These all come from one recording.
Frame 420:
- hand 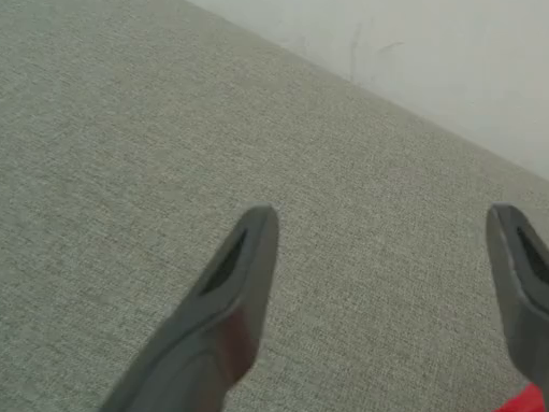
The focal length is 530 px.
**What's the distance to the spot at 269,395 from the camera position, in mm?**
209

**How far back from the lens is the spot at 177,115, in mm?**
323

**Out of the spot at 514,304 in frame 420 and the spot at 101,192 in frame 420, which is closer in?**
spot at 514,304 in frame 420

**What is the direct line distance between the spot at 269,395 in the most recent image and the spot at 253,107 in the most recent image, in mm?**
195

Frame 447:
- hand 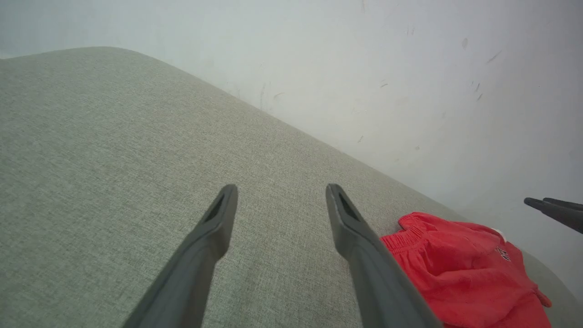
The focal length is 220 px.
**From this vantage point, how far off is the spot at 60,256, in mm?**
132

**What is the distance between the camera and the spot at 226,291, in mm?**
153

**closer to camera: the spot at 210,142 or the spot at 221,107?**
spot at 210,142

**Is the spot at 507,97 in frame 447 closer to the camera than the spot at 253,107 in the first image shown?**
nope

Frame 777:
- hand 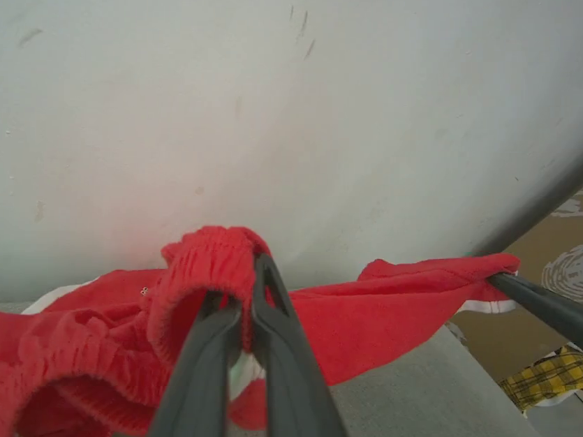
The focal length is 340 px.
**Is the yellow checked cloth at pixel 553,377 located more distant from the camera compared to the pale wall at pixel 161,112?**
yep

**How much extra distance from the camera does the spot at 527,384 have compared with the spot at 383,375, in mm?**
868

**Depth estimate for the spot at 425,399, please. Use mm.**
351

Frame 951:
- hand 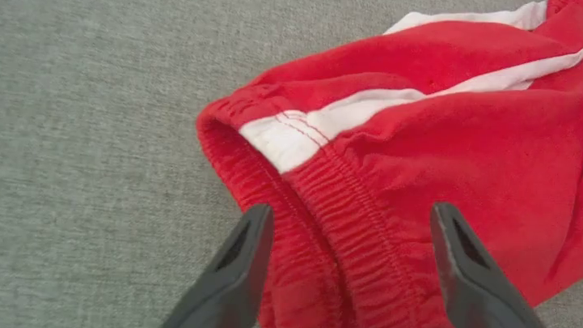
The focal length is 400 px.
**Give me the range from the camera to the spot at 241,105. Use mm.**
136

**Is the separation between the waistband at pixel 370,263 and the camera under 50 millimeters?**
nope

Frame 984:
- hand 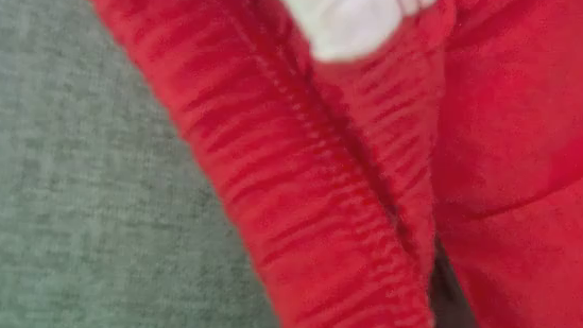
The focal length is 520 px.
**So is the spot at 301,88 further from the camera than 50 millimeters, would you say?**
yep

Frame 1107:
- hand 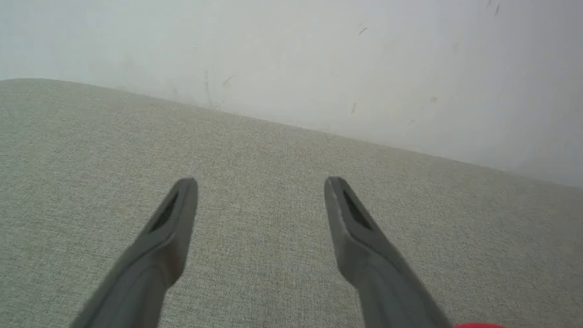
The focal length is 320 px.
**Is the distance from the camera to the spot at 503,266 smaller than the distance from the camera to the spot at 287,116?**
yep

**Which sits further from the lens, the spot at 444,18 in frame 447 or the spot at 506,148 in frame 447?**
spot at 506,148 in frame 447

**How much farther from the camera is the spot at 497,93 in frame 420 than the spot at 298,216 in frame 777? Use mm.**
93

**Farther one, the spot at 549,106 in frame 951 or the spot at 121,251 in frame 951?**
spot at 549,106 in frame 951

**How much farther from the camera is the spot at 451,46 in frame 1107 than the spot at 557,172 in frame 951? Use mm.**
325

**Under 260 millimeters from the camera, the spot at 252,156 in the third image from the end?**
yep

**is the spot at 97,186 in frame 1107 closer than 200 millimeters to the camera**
nope

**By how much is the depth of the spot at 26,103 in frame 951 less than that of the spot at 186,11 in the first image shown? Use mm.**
313

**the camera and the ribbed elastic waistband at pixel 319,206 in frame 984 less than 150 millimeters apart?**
yep

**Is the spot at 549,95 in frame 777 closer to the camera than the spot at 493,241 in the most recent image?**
nope

